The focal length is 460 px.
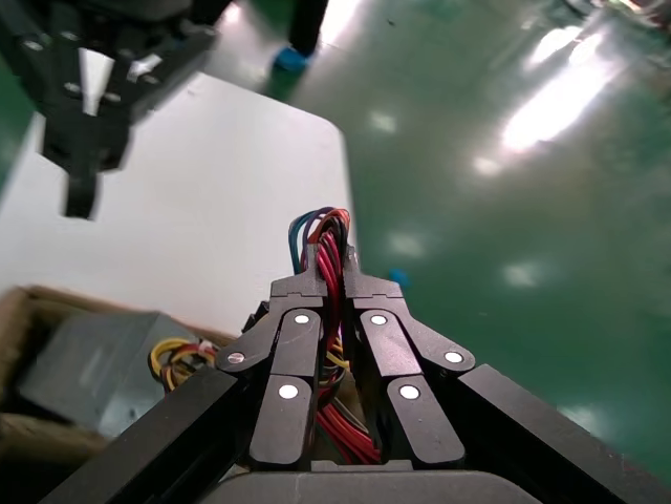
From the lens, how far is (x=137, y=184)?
28.31 inches

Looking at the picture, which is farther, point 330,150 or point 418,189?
point 418,189

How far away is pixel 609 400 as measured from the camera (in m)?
2.369

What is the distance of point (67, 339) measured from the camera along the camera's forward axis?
1.100 ft

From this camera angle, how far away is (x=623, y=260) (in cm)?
316.4

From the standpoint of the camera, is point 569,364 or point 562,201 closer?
point 569,364

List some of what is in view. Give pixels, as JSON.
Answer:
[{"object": "wires", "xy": [325, 246]}]

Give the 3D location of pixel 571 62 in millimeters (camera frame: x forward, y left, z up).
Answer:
(4665, -2309, 1860)

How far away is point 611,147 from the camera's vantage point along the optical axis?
13.331ft

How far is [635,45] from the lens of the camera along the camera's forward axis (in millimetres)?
6237

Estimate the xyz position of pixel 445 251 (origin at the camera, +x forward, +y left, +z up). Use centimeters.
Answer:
(230.3, -53.4, 0.2)

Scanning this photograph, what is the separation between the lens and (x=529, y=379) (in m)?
2.153

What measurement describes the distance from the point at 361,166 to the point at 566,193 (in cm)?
172.5

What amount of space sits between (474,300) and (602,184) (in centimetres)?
206.6

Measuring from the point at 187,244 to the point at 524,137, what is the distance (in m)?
3.187

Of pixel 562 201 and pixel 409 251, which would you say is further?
pixel 562 201

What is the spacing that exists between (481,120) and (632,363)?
173.3 cm

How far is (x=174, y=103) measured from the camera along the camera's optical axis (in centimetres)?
85.1
